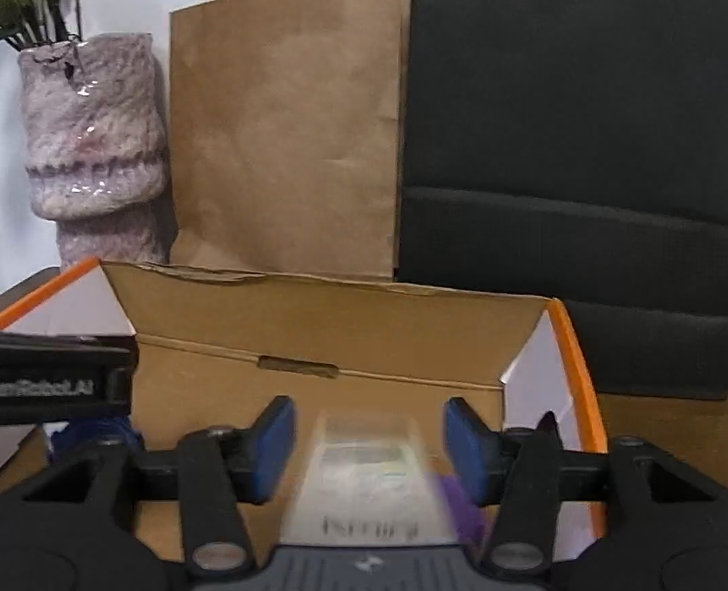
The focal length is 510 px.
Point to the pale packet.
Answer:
[363,478]

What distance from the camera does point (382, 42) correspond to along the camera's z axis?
1.049 feet

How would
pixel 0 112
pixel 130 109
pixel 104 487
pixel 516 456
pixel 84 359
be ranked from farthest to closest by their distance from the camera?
pixel 0 112
pixel 130 109
pixel 84 359
pixel 516 456
pixel 104 487

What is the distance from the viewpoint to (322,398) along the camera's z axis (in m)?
0.316

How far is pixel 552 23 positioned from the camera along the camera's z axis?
0.808 feet

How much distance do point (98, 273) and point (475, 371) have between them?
279mm

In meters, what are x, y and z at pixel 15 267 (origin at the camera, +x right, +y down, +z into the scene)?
(-0.484, -0.037, 0.581)

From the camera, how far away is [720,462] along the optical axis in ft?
0.794

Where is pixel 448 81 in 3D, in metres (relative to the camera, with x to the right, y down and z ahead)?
(0.049, -0.124, 0.273)

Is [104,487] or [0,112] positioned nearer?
[104,487]

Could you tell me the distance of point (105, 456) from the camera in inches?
3.10

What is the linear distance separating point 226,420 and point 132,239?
0.205m

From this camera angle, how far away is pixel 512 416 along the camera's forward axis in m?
0.282

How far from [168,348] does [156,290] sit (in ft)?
0.149

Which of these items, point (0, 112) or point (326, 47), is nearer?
point (326, 47)

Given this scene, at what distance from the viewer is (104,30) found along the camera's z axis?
1.350 feet

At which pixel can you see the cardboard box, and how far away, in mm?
[302, 328], 334 mm

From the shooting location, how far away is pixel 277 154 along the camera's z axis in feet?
1.166

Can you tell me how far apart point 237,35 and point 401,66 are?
13.0 cm
